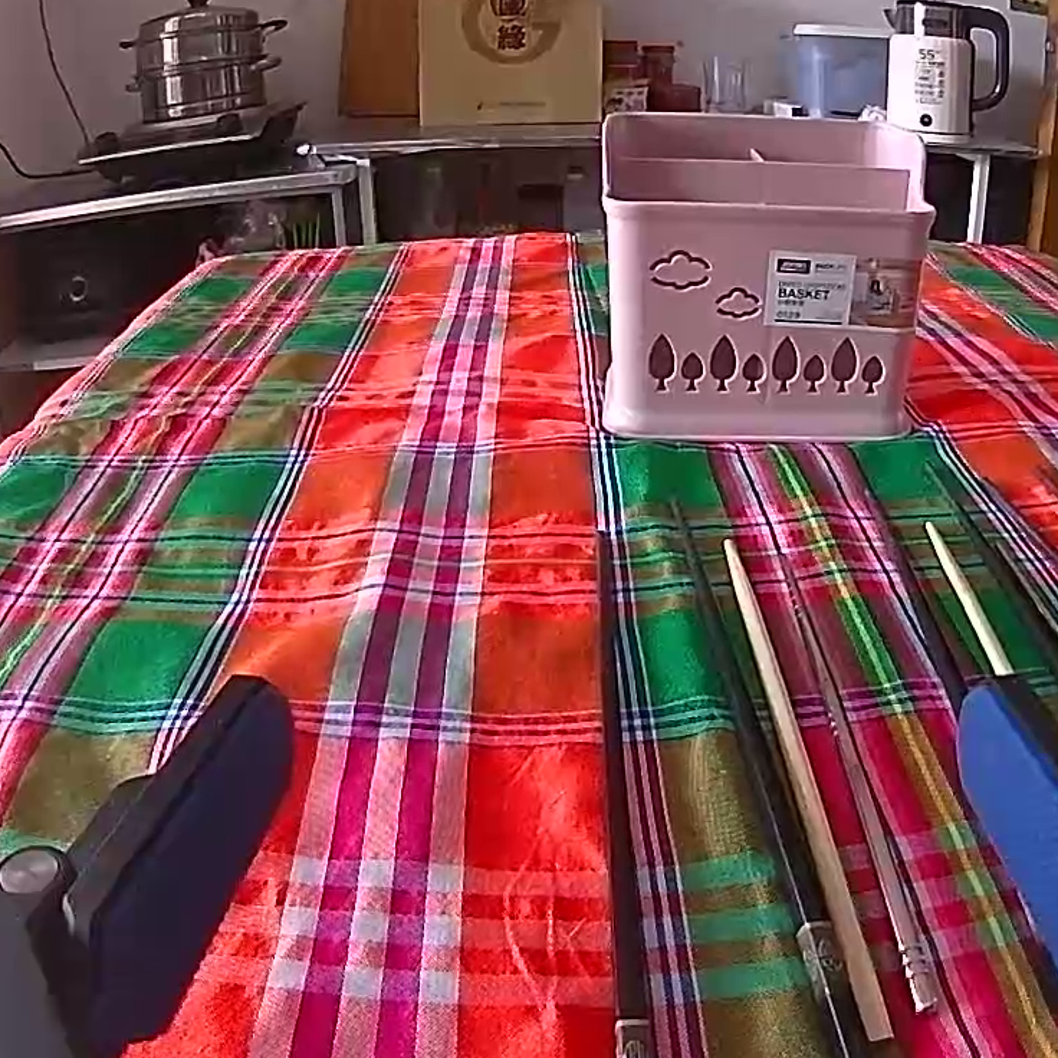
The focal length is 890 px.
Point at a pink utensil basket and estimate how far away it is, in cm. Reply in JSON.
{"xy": [764, 279], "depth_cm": 37.6}
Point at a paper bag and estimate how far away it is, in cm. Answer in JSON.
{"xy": [509, 25], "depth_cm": 133.7}
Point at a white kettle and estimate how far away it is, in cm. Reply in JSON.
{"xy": [939, 74], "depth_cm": 126.7}
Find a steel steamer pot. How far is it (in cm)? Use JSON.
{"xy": [200, 61], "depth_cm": 124.6}
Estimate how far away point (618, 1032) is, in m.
0.15
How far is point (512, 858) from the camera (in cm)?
19.8
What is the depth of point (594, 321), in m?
0.54
